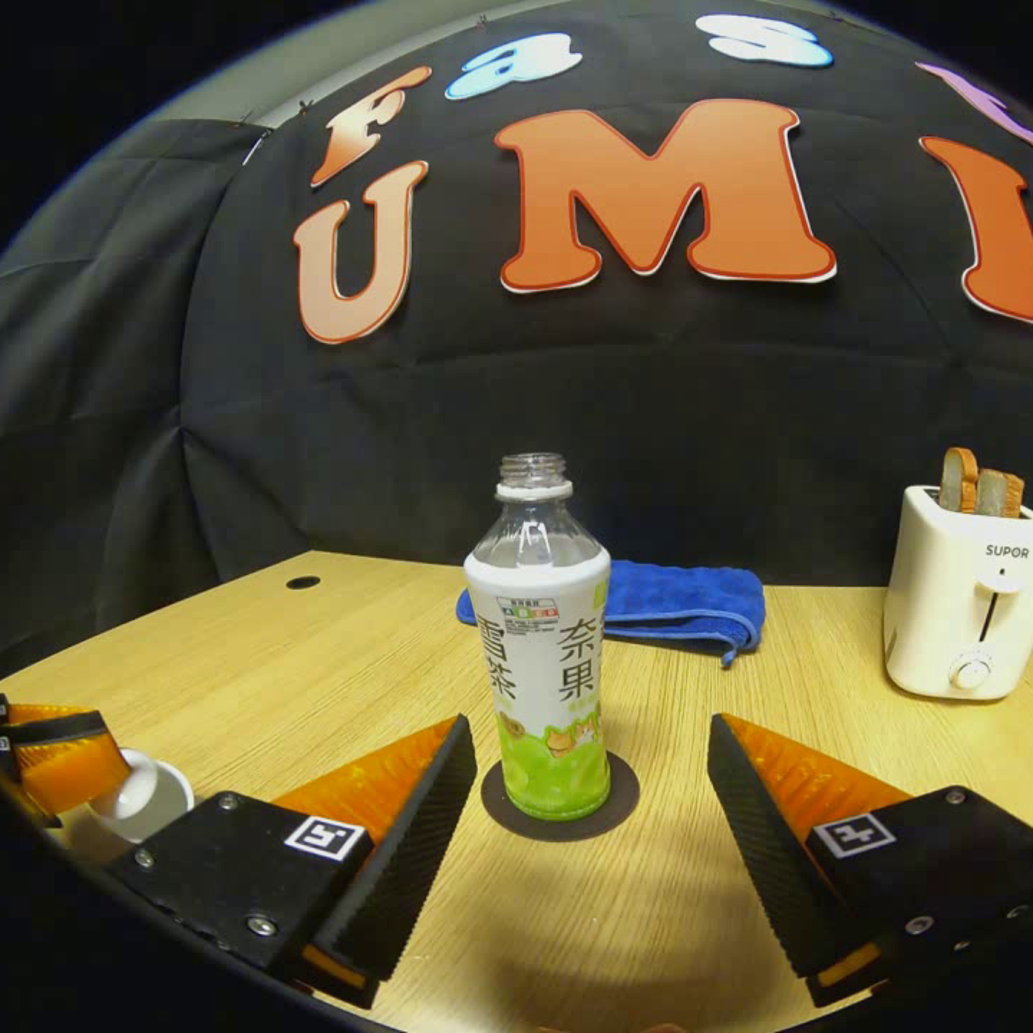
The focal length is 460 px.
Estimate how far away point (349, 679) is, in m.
0.339
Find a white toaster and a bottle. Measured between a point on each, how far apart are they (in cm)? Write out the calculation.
White toaster: at (973, 603), depth: about 21.9 cm
Bottle: at (540, 646), depth: about 16.0 cm
Difference in the image plane: about 27.2 cm
Depth difference = 21.9 - 16.0 = 5.9 cm
Total distance = sqrt(difference in the image plane^2 + depth difference^2) = sqrt(27.2^2 + 5.9^2) = 27.8 cm
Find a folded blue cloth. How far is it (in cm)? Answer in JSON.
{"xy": [670, 603], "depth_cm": 39.7}
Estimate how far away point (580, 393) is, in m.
0.471
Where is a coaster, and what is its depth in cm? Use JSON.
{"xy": [619, 804], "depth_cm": 21.0}
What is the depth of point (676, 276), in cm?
38.7
